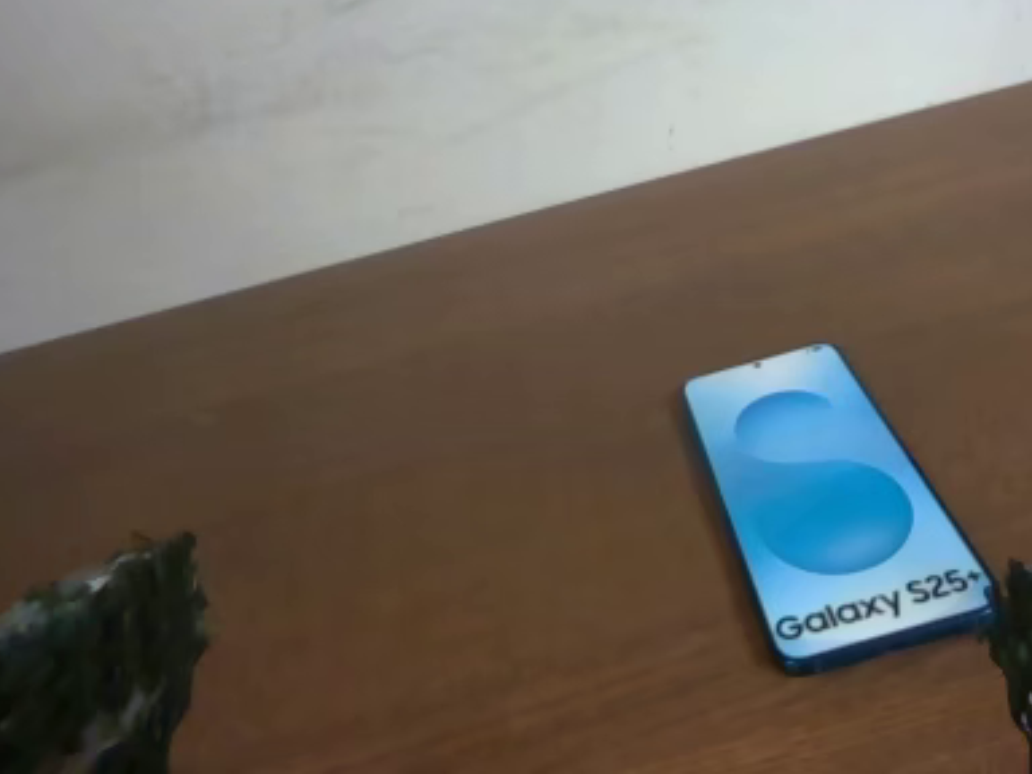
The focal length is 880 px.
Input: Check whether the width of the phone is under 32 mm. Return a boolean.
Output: false
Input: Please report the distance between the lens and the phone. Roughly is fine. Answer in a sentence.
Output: I'd say 294 mm.
